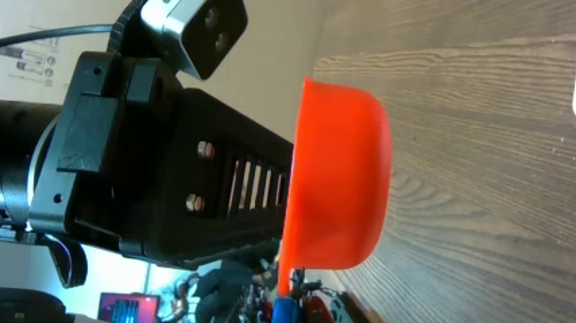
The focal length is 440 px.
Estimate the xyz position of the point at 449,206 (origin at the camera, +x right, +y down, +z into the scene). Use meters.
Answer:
(0.170, 0.048, 0.458)

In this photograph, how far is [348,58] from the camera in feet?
2.60

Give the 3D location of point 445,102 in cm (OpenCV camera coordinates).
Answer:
(17.9, -6.7, 49.4)

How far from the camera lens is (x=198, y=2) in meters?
0.18

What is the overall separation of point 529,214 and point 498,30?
18.9cm

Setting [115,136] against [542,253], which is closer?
[115,136]

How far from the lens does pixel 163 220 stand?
153 mm

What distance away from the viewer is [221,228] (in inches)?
6.41

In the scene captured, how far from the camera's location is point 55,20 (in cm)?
83.3

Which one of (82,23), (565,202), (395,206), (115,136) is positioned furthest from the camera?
(82,23)

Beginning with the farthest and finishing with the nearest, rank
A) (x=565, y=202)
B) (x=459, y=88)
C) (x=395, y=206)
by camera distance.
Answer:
(x=395, y=206) → (x=459, y=88) → (x=565, y=202)

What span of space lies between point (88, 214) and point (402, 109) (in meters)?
0.50

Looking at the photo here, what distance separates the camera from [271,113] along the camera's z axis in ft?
3.23

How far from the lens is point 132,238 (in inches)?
6.12

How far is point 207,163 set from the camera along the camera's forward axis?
16.7 cm

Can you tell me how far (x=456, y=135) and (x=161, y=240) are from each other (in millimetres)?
390

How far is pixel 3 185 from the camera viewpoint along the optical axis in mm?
165

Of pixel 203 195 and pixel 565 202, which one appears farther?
pixel 565 202

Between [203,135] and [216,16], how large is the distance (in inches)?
2.48

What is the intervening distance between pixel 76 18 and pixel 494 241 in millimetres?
822

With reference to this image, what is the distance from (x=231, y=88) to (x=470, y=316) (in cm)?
68.9

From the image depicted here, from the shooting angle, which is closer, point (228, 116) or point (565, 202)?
point (228, 116)

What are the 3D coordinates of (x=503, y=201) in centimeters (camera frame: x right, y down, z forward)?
(19.4, 3.6, 39.0)
